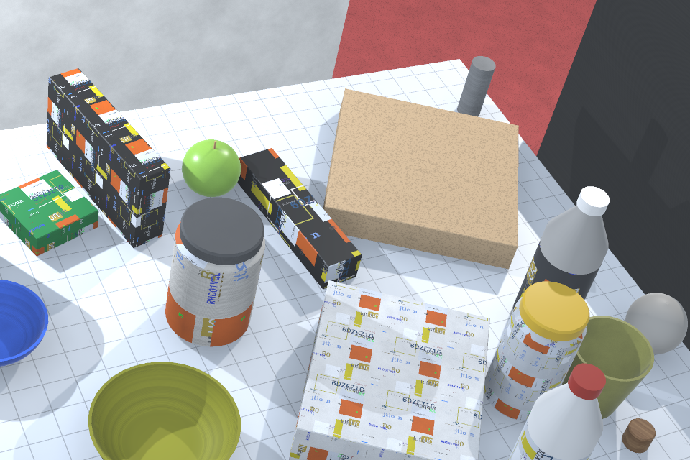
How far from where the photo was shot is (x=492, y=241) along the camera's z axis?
1.45 m

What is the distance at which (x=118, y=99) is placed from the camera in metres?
1.96

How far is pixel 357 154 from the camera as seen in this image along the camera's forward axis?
4.952 ft

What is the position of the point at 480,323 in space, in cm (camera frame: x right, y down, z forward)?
(13.9, 9.6, 132.0)

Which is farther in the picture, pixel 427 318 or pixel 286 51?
pixel 286 51

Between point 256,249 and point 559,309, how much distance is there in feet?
0.98

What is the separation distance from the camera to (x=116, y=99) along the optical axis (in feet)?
6.42

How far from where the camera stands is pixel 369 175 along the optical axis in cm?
148.7

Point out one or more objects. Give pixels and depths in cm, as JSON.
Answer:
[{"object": "jar", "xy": [536, 348], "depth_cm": 123.9}, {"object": "ball", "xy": [659, 320], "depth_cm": 137.7}]

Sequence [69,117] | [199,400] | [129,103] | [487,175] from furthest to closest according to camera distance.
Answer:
[129,103] → [487,175] → [69,117] → [199,400]

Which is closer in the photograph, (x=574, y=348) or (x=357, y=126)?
(x=574, y=348)

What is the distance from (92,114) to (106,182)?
2.92 inches

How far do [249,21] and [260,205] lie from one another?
1.912ft

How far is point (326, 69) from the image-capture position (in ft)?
6.93

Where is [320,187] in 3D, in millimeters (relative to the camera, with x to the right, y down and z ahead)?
(-28, -49, 1514)

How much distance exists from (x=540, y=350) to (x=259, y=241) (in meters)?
0.29

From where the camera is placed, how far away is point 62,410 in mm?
1226

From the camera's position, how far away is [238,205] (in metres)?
1.27
